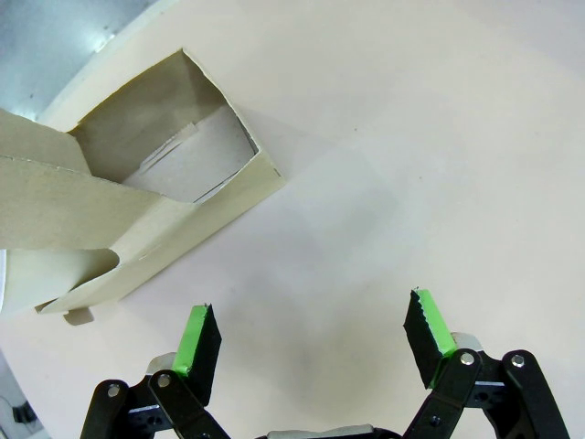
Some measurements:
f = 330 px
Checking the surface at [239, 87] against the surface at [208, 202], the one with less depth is the surface at [208, 202].
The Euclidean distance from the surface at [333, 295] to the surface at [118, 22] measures 1.83 metres.
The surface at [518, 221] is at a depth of 0.22 metres.
